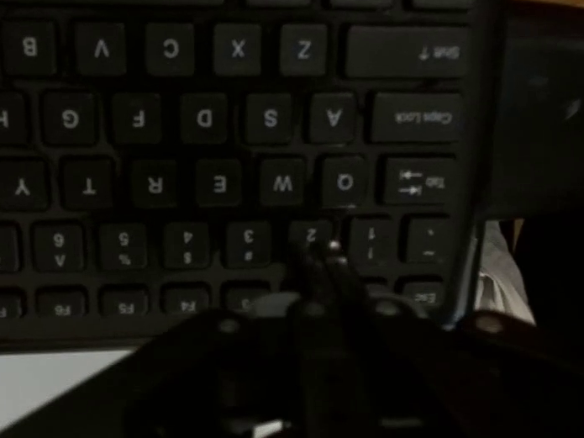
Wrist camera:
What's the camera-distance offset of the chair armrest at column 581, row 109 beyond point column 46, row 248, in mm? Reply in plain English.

My estimate is 123 mm.

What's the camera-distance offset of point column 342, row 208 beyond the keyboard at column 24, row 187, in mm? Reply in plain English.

My estimate is 28 mm.

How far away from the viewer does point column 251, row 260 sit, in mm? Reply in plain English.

Maybe 190 mm.

